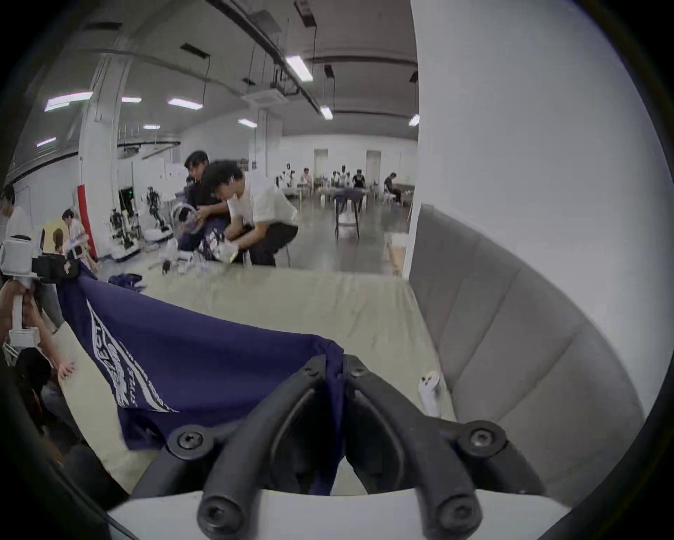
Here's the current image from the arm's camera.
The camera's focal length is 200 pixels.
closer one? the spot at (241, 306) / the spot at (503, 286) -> The spot at (503, 286).
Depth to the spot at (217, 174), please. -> Roughly 0.912 m.
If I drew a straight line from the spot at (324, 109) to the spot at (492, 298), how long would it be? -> Roughly 8.164 m.
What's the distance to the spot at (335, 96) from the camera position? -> Roughly 6.087 m.
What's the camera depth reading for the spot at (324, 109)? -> Roughly 5.817 m.
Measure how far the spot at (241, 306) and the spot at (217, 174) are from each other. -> Roughly 0.764 m.
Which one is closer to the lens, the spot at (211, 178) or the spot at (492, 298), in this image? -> The spot at (492, 298).
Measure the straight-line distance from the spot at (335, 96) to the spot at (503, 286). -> Roughly 9.182 m.
